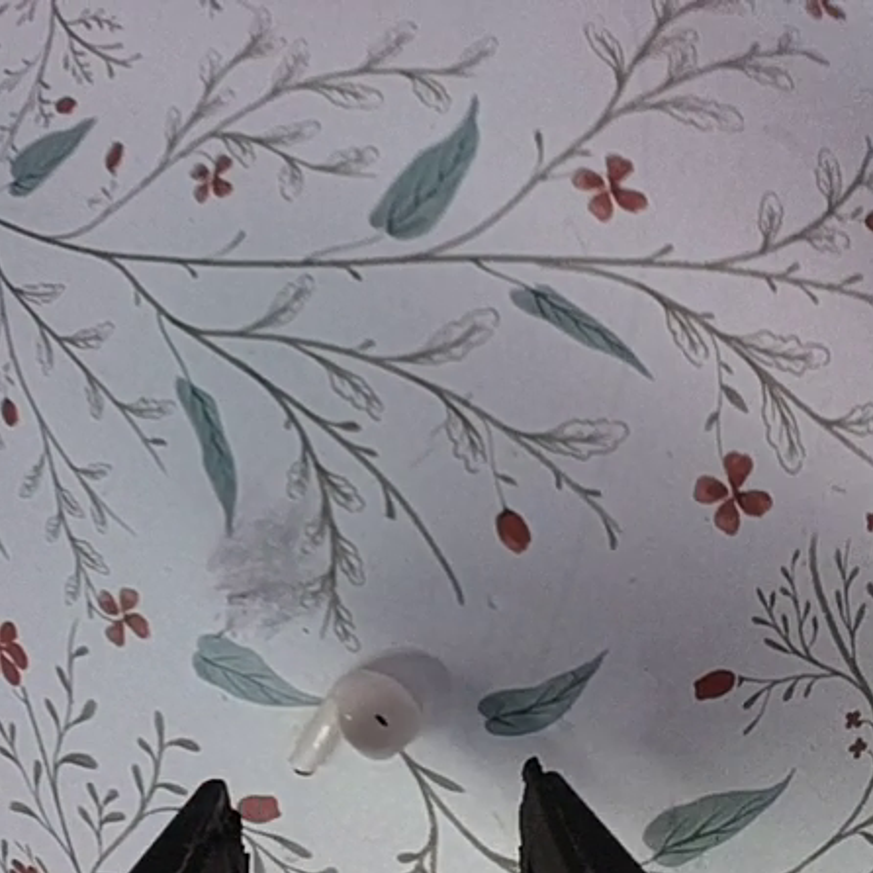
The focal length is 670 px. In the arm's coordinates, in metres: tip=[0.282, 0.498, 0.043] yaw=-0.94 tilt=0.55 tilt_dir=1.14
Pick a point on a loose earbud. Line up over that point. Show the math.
Loose earbud: at (372, 709)
Spot straight below the gripper: (427, 733)
Error right in the image ≈ -0.011 m
Error up in the image ≈ 0.004 m
Image right, in the arm's axes = (cos(yaw), sin(yaw)) = (cos(-0.94), sin(-0.94)) = (0.590, -0.808)
Image up, in the arm's axes = (-sin(yaw), cos(yaw)) = (0.808, 0.590)
Move = error right × image right + error up × image up = -0.011 × (0.590, -0.808) + 0.004 × (0.808, 0.590) = (-0.003, 0.011) m
New position = tip + move = (0.282, 0.498) + (-0.003, 0.011) = (0.279, 0.509) m
Length of the move = √((-0.003)² + 0.011²) = 0.011 m
Already lined up (within 0.02 m)? 0.011 < 0.02, so yes
